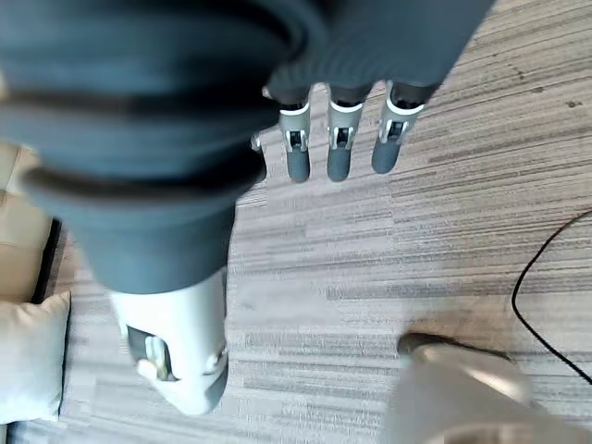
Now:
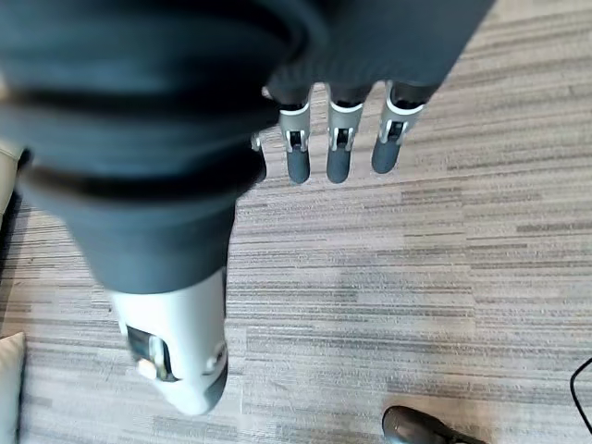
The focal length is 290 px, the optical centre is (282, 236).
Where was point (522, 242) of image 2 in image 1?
[431, 166]
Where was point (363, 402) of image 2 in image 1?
[309, 309]
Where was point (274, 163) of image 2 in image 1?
hidden
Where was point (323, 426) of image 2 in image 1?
[279, 331]
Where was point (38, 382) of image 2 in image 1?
[80, 326]
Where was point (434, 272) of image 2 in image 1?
[362, 201]
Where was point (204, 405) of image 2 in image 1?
on the gripper
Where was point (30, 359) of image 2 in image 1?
[74, 310]
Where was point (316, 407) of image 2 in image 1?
[275, 317]
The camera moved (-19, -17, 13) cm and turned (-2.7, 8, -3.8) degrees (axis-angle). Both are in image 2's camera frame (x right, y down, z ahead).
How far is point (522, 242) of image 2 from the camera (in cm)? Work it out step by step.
In image 1: (431, 166)
Lens distortion: small
Corrected for the turn = (431, 166) rotated by (2.7, -8, 3.8) degrees = (389, 164)
Shift in x = 389 − 522 = -133 px
Pixels from centre = 389 − 282 = 107 px
Depth = (focal length × move right − pixels from centre × move ahead) ÷ shift = (290 × (-19) − 107 × 13) ÷ (-133) = (-5510 − 1391) ÷ (-133) = -6901 ÷ (-133) = 51.9 cm
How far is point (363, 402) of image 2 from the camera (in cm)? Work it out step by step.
In image 1: (309, 309)
Lens distortion: small
Corrected for the turn = (309, 309) rotated by (2.7, -8, 3.8) degrees = (264, 295)
Shift in y = 295 − 402 = -107 px
Pixels from centre = 295 − 236 = 59 px
Depth = (focal length × move down − pixels from centre × move ahead) ÷ shift = (290 × (-17) − 59 × 13) ÷ (-107) = (-4930 − 767) ÷ (-107) = -5697 ÷ (-107) = 53.2 cm
